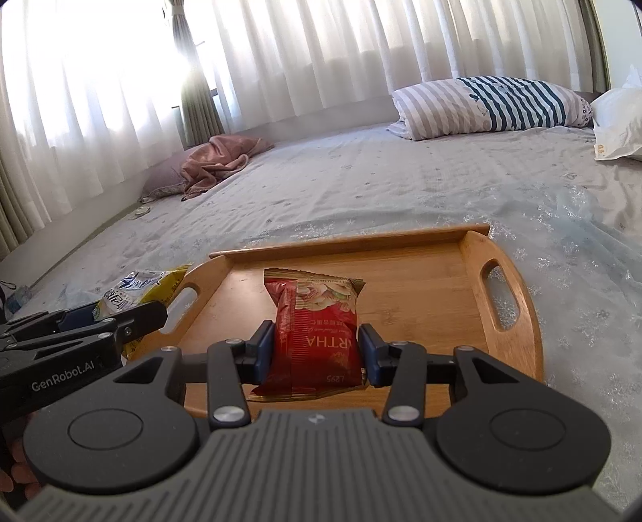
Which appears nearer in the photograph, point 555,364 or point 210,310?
point 555,364

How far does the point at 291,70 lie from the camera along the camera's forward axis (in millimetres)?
1378

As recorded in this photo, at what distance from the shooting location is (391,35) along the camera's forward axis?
3.823ft

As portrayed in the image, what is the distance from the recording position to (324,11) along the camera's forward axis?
1.162m

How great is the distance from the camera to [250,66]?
1401 mm

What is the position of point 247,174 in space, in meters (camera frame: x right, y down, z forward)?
(-0.251, -0.296, 1.038)

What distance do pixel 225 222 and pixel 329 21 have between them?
50.78 inches

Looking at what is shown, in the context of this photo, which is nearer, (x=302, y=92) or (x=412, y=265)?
(x=412, y=265)

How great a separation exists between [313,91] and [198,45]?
765 millimetres

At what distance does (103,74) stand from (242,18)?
2.673ft

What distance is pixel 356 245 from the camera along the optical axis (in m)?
0.359

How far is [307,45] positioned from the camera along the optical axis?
1281 millimetres

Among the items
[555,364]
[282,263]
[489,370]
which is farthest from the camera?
[282,263]

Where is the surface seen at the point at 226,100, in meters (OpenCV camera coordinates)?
(-0.527, -0.900, 1.512)

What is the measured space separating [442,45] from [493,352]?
1.530 meters

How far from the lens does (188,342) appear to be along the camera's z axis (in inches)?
11.33

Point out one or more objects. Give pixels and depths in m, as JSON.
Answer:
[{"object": "wooden tray", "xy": [441, 281], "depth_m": 0.276}, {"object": "red snack packet", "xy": [317, 333], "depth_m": 0.126}]

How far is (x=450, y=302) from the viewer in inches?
9.77
